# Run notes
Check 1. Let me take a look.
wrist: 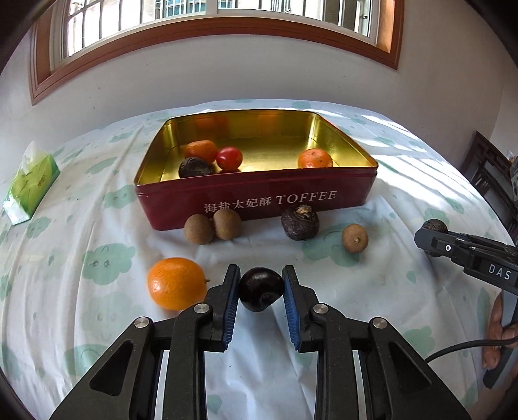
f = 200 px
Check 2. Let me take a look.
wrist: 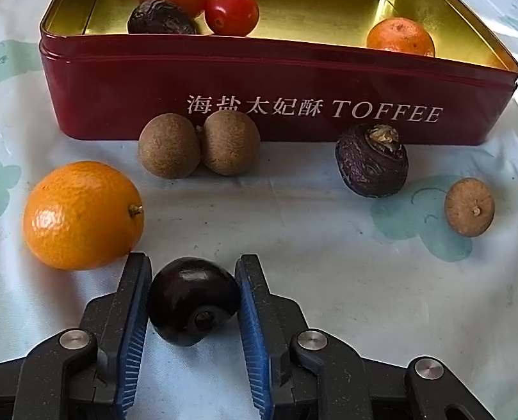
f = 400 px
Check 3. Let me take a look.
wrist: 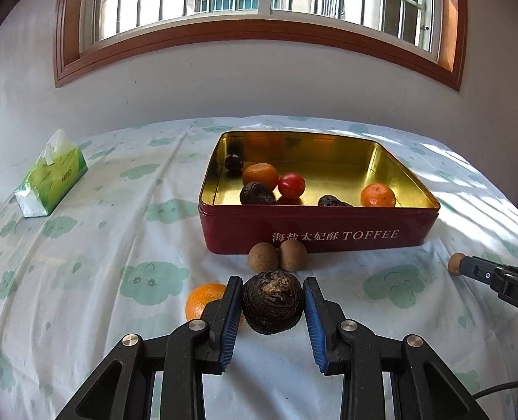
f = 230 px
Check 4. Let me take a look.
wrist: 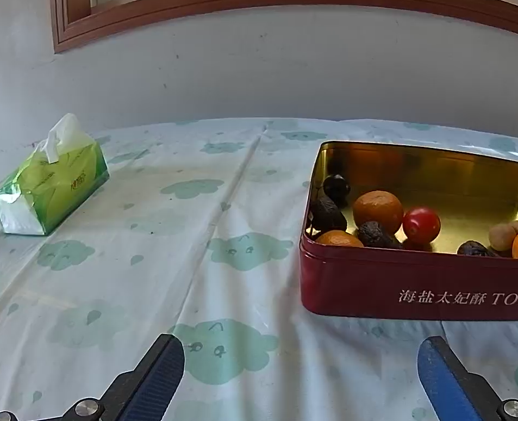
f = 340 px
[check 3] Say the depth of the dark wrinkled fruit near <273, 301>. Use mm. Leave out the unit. 102
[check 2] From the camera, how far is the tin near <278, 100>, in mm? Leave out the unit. 154
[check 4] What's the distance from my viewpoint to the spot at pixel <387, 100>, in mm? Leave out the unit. 631
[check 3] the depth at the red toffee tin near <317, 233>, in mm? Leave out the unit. 178
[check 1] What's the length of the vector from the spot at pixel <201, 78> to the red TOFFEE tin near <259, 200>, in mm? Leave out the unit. 573
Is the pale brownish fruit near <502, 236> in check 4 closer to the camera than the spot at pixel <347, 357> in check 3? no
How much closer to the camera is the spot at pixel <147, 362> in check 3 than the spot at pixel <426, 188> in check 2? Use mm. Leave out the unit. 115
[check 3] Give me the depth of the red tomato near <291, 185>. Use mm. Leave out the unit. 242
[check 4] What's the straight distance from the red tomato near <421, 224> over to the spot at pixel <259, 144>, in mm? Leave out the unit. 285
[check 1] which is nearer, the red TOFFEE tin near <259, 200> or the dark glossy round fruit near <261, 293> dark glossy round fruit
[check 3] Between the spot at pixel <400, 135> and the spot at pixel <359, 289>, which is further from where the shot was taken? spot at pixel <400, 135>
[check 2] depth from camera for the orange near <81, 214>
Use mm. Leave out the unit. 101
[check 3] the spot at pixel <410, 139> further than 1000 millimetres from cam no
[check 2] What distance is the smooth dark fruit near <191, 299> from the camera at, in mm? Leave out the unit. 107
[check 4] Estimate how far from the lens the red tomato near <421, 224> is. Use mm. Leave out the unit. 231
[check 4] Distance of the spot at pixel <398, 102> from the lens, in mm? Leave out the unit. 627
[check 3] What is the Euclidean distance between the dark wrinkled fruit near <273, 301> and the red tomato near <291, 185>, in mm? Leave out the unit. 160
